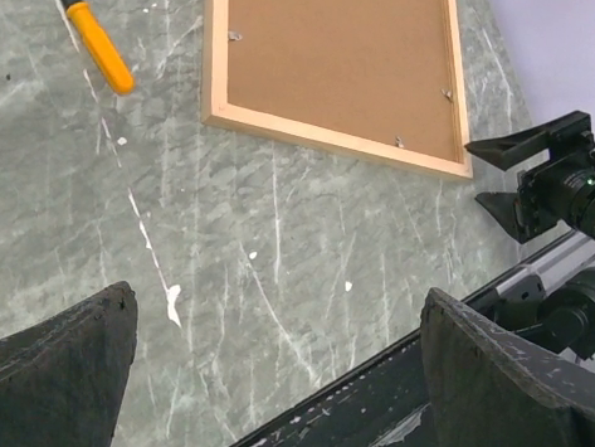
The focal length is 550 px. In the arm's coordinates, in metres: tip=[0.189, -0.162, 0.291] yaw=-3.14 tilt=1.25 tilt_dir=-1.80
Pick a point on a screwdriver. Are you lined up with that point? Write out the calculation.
Screwdriver: at (107, 58)
Going straight down, the gripper lands at: (57, 349)
Error right in the picture: about 0.002 m
Error up in the picture: about 0.218 m
Picture right, in the arm's axes = (cos(yaw), sin(yaw)) = (cos(-3.14), sin(-3.14)) = (-1.000, -0.002)
Picture up, in the arm's axes = (-sin(yaw), cos(yaw)) = (0.002, -1.000)
Move = error right * picture right + error up * picture up = 0.002 * (-1.000, -0.002) + 0.218 * (0.002, -1.000) = (-0.002, -0.218) m
Goal = tip + move = (0.189, -0.162) + (-0.002, -0.218) = (0.187, -0.380) m
Length of the move = sqrt((-0.002)^2 + (-0.218)^2) = 0.218 m
Lined up (within 0.02 m)? 0.218 >= 0.02, so no
